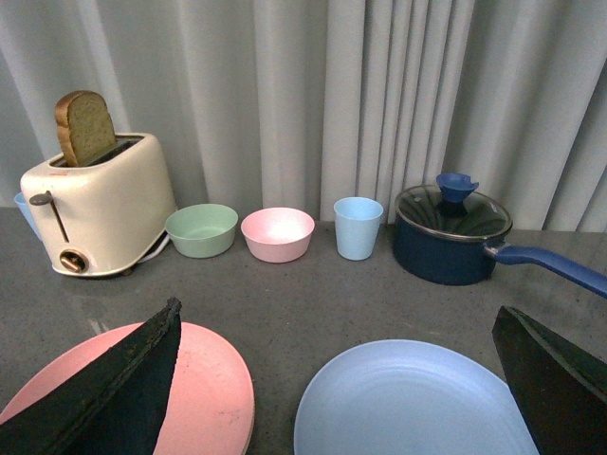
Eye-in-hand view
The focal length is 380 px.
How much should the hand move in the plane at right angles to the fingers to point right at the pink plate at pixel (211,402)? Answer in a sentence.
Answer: Before approaching the pink plate at pixel (211,402), the arm must first move 0.100 metres to the left and 0.264 metres down.
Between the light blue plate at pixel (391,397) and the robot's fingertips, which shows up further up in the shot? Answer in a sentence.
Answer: In the shot, the robot's fingertips appear further up.
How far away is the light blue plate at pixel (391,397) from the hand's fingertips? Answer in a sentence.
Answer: The distance separating the light blue plate at pixel (391,397) from the fingertips is 0.329 metres.
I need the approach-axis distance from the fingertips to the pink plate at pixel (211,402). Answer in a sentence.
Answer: Along the tool axis, the pink plate at pixel (211,402) sits beyond the tool tip by 0.162 metres.
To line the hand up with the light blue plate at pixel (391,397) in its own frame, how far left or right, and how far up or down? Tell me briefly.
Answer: Move 0.081 metres to the right and 0.268 metres down.
